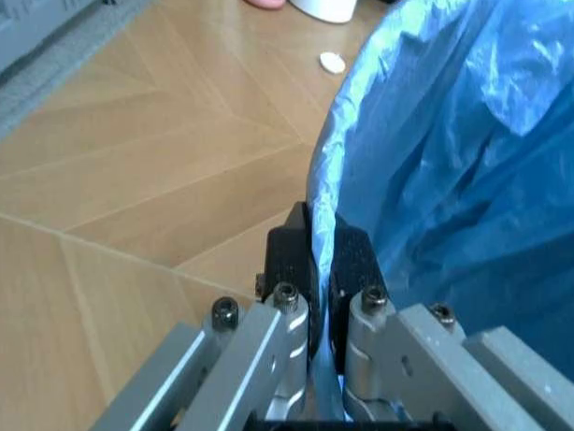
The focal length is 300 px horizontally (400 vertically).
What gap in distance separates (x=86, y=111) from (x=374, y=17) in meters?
1.33

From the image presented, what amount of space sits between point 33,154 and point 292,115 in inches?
23.04

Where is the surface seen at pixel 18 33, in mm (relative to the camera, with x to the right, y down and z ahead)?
(-569, -289, 638)

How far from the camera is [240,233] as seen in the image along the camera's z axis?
593 millimetres

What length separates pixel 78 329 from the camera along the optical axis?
1.420ft

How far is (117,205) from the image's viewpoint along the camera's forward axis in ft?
1.83

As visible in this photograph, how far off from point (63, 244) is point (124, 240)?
0.300 feet

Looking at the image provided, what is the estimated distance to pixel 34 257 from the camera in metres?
0.47

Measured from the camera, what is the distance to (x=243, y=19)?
3.666 ft

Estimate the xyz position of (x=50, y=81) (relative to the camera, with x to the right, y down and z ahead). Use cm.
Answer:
(-53.9, -22.9, 68.5)

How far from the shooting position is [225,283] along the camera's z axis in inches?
20.79

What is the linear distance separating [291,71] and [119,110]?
0.53 m

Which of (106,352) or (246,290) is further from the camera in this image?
(246,290)

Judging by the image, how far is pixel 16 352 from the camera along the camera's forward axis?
39.9 centimetres

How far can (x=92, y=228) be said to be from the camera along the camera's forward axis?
1.712 ft

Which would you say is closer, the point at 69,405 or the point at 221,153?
the point at 69,405

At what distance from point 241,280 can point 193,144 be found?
0.957 ft

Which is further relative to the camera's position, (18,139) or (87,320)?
(18,139)

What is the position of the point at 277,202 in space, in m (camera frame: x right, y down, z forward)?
(-0.021, -0.022, 0.660)

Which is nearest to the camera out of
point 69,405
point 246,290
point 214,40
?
point 69,405

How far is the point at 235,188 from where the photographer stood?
652 millimetres

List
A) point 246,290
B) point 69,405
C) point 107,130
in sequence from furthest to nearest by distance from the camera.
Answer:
point 107,130, point 246,290, point 69,405

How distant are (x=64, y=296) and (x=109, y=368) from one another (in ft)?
0.39
